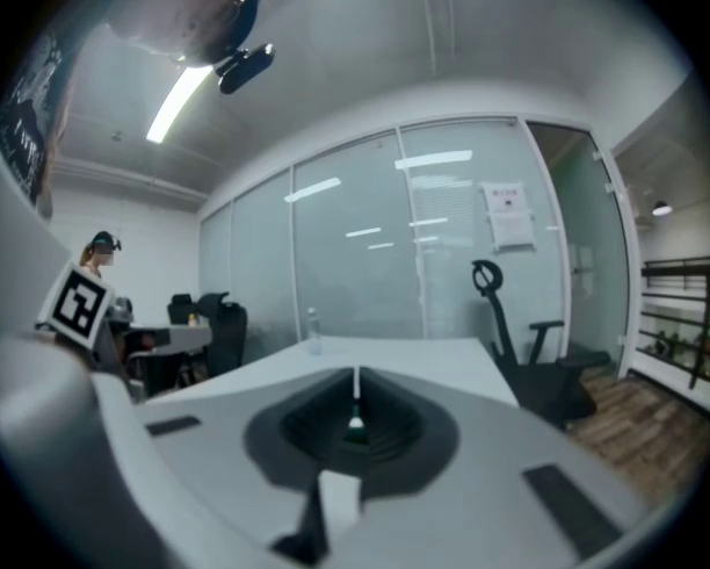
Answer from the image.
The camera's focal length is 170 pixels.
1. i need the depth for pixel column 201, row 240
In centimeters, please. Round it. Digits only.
243
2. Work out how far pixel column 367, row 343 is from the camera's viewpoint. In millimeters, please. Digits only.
959
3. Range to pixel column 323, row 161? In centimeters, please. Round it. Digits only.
145
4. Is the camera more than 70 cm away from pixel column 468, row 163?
yes
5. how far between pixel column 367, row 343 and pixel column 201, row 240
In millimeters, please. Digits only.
3318
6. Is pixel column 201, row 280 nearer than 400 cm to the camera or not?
yes
